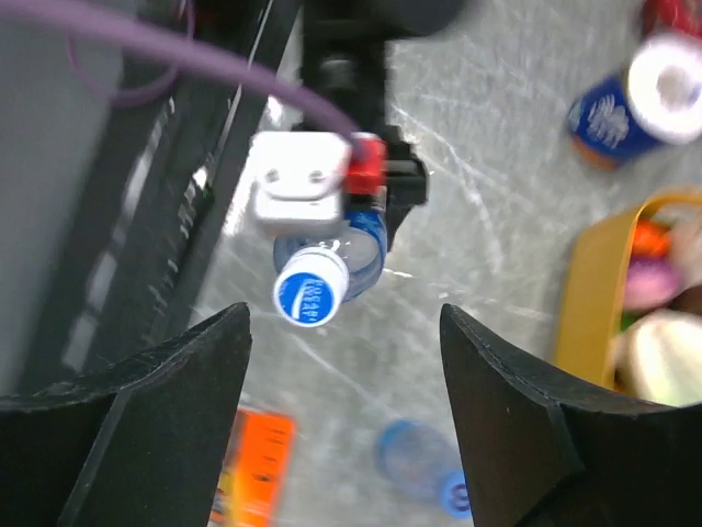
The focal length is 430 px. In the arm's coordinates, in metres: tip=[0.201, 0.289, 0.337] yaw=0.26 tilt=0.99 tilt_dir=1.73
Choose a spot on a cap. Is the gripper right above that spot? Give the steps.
Cap: at (310, 288)
Where the gripper would land: (335, 313)
Offset right in the picture ≈ -0.011 m
Offset up in the picture ≈ 0.011 m
Picture right, in the arm's axes = (cos(yaw), sin(yaw)) = (cos(0.26), sin(0.26)) = (0.966, 0.257)
Picture up, in the arm's axes = (-sin(yaw), cos(yaw)) = (-0.257, 0.966)
Move = offset right · picture right + offset up · picture up = -0.011 · (0.966, 0.257) + 0.011 · (-0.257, 0.966) = (-0.013, 0.008) m
New position = tip + move = (0.201, 0.289) + (-0.013, 0.008) = (0.188, 0.297) m
Distance to move = √((-0.013)² + 0.008²) = 0.015 m
Lined up (within 0.02 m)? 0.015 < 0.02, so yes
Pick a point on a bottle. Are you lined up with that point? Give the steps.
Bottle: at (415, 458)
Where the gripper would land: (335, 313)
Offset right in the picture ≈ 0.087 m
Offset up in the picture ≈ -0.130 m
Picture right, in the arm's axes = (cos(yaw), sin(yaw)) = (cos(0.26), sin(0.26)) = (0.966, 0.257)
Picture up, in the arm's axes = (-sin(yaw), cos(yaw)) = (-0.257, 0.966)
Move = offset right · picture right + offset up · picture up = 0.087 · (0.966, 0.257) + (-0.130) · (-0.257, 0.966) = (0.117, -0.103) m
New position = tip + move = (0.201, 0.289) + (0.117, -0.103) = (0.318, 0.186) m
Distance to move = √(0.117² + (-0.103)²) = 0.156 m
Lined up (within 0.02 m)? 0.156 ≥ 0.02, so no
